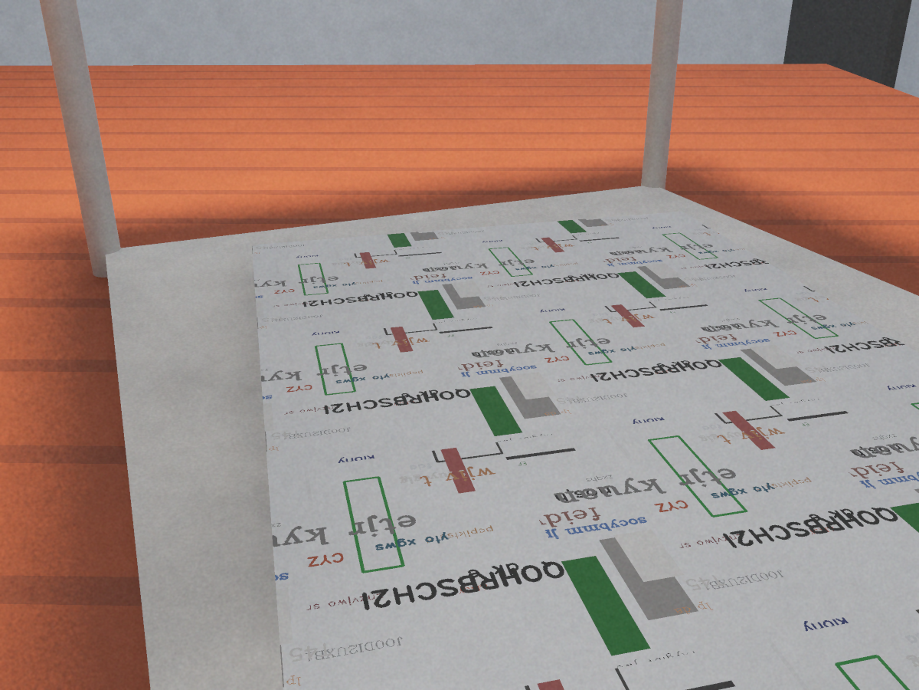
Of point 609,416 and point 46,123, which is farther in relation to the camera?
point 46,123

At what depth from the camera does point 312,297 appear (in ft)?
0.86

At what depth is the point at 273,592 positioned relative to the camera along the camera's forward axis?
15.7cm

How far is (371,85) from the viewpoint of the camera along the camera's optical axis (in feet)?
2.52

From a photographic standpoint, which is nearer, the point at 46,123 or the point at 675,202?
the point at 675,202

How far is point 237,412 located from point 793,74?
2.470ft

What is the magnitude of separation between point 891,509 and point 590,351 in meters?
0.08

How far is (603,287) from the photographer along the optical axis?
0.27 m

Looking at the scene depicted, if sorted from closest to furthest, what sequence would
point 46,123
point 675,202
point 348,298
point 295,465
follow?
point 295,465 < point 348,298 < point 675,202 < point 46,123

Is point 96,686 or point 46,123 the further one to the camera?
point 46,123

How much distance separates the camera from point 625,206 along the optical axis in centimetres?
38.2

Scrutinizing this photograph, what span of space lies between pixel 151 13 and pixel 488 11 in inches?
42.84

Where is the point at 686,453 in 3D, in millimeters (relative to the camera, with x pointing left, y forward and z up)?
(-47, 181, -23)

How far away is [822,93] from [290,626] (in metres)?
0.71

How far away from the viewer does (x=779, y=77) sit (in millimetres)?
801

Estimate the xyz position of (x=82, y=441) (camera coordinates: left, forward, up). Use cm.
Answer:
(9.8, 22.4, -2.5)

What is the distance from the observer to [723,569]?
0.15 meters

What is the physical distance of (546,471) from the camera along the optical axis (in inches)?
6.88

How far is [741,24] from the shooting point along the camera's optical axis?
3032 millimetres

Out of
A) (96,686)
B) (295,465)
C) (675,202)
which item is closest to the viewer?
(96,686)

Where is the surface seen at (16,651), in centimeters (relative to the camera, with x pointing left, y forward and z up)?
(8.1, 15.8, -5.6)

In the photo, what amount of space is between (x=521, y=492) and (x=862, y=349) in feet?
0.37

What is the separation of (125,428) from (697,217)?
25.1 centimetres
